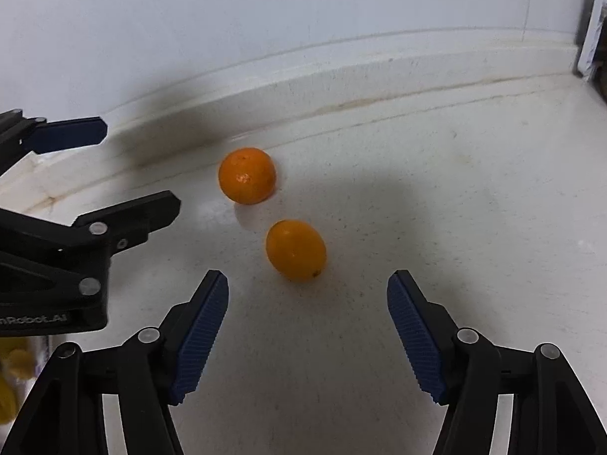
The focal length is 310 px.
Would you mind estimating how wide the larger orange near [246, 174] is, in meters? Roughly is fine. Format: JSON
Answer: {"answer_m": 0.04}
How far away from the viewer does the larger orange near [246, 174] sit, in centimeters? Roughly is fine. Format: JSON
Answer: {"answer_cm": 20}
